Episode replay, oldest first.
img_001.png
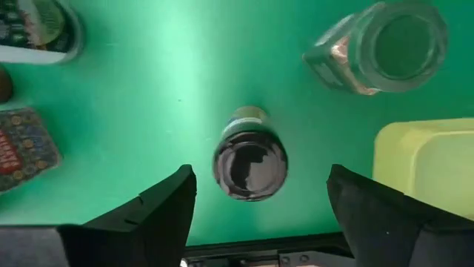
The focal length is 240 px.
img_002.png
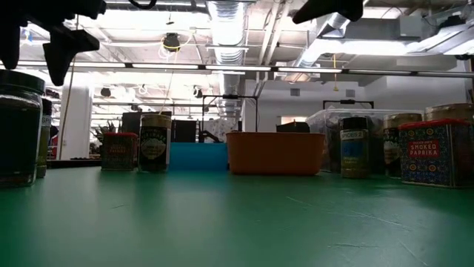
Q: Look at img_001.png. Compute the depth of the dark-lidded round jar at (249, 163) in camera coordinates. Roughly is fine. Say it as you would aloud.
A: One hundred twenty-eight millimetres.
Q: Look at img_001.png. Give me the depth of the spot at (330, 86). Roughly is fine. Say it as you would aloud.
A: Two hundred ten millimetres.
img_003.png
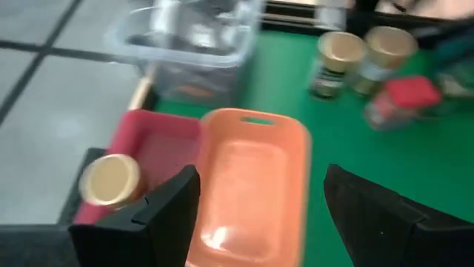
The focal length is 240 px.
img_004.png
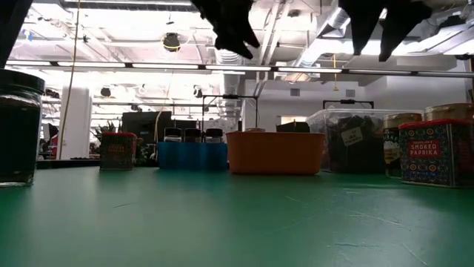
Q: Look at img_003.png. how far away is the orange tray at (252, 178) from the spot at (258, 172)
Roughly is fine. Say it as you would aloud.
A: Fourteen millimetres.
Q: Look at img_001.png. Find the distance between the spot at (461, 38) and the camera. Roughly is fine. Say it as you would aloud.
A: Two hundred twelve millimetres.
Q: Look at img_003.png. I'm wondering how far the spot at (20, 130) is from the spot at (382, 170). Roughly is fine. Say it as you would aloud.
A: One thousand eight hundred twelve millimetres.
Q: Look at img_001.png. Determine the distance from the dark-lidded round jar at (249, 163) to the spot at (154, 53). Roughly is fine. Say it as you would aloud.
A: One hundred fifty-three millimetres.
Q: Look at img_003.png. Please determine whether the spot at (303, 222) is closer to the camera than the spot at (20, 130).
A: Yes.
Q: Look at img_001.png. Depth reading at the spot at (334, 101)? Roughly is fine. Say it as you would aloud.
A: Two hundred twenty-six millimetres.
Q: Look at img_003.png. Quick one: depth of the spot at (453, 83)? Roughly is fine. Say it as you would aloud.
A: Three hundred forty-eight millimetres.
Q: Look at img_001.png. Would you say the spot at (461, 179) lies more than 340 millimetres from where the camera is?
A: No.
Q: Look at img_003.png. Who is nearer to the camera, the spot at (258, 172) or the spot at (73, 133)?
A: The spot at (258, 172).
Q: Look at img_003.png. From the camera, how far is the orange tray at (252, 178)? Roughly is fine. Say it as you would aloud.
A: Three hundred seventy-eight millimetres.
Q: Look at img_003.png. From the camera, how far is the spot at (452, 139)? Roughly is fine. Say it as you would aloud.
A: Four hundred two millimetres.
